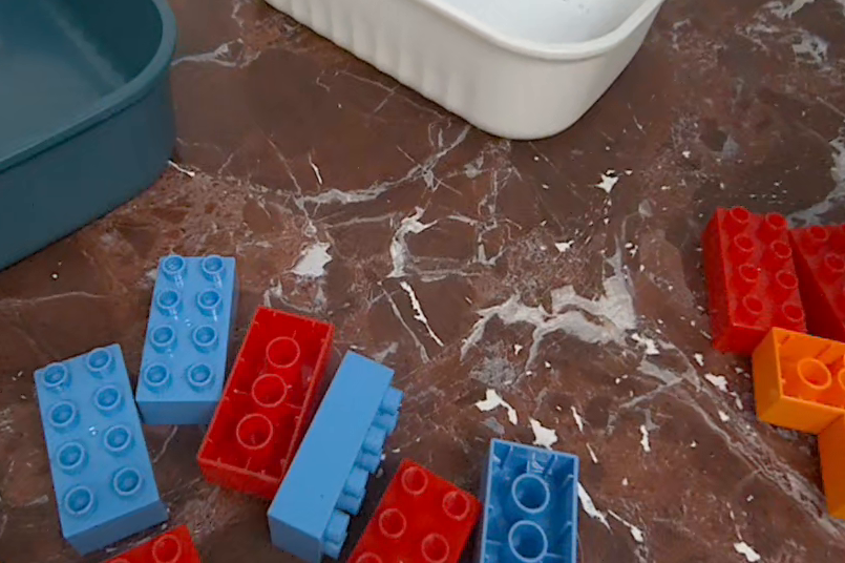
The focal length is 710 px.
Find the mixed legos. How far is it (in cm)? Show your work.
Location: (334, 454)
Endpoints: (302, 444), (370, 475)
Span in pixels = sqrt((370 - 302)^2 + (475 - 444)^2) = 75 px
Real span: about 2.6 cm
Distance = focal length * real span / span in pixels = 710 * 2.6 / 75 = 24.6 cm
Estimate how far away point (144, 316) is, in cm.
30.3
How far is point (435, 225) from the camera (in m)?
0.34
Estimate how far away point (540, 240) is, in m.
0.34
